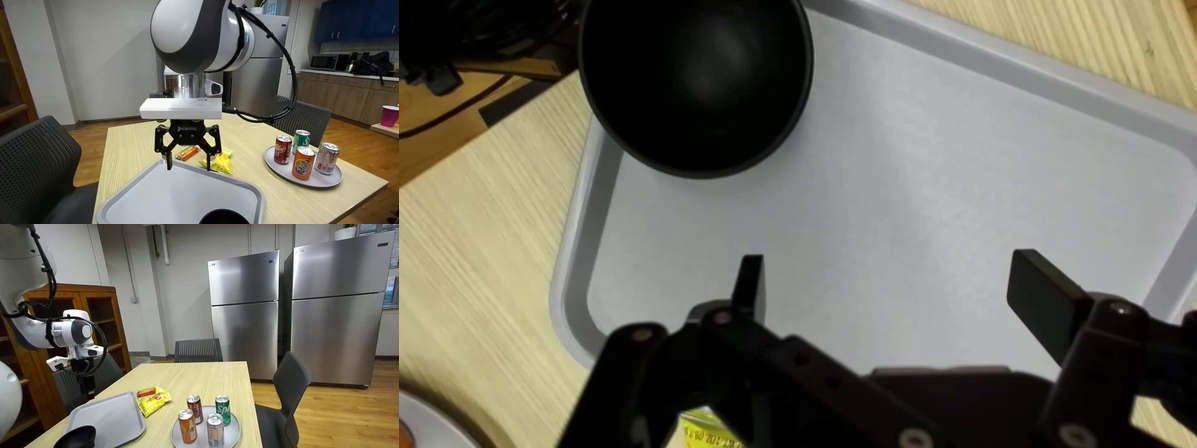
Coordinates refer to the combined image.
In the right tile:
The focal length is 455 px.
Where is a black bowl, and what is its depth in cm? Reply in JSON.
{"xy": [698, 88], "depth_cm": 28.6}
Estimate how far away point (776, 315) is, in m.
0.33
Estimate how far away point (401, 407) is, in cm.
35.5
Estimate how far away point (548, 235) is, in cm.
32.6
